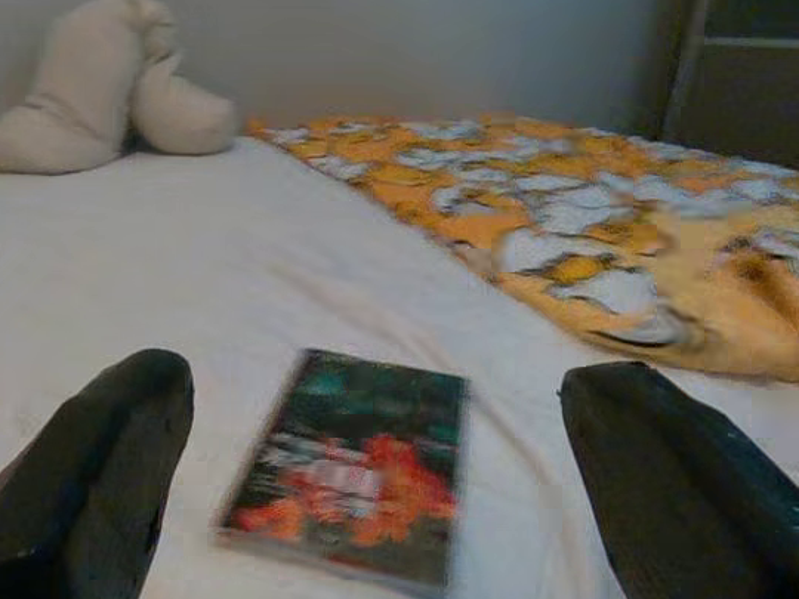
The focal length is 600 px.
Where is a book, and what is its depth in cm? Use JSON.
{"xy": [357, 468], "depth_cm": 40.5}
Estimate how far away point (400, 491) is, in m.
0.390
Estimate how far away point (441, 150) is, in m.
1.189
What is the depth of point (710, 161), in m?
1.103
